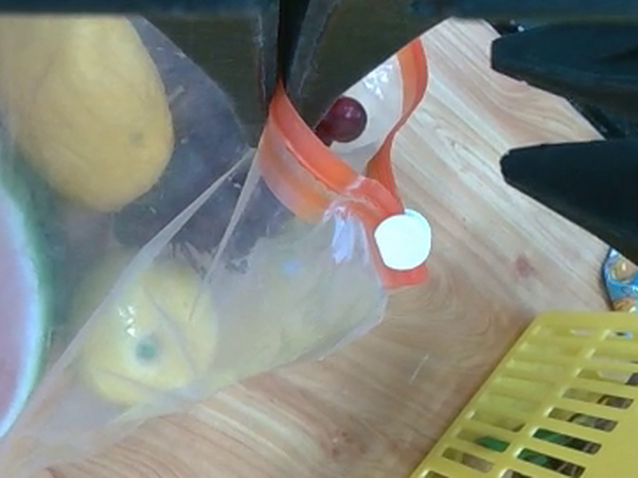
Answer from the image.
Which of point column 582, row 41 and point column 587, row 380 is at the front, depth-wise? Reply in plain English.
Point column 582, row 41 is closest.

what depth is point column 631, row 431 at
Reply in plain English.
Around 34.3 cm.

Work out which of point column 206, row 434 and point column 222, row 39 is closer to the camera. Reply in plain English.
Should be point column 222, row 39.

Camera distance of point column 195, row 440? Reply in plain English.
I'd say 35.8 cm.

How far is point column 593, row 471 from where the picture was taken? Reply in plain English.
Looks like 33.9 cm.

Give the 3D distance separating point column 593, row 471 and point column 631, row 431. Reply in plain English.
Estimated: 2.7 cm.

